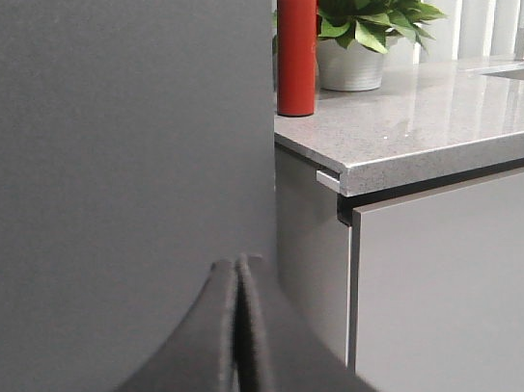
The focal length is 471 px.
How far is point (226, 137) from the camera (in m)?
0.554
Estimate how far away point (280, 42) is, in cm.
83.2
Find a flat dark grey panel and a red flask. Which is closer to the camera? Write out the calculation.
Flat dark grey panel: at (91, 131), depth ≈ 45.4 cm
Red flask: at (296, 44), depth ≈ 82.0 cm
Depths: 45.4 < 82.0
Answer: flat dark grey panel
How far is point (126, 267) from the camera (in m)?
0.517
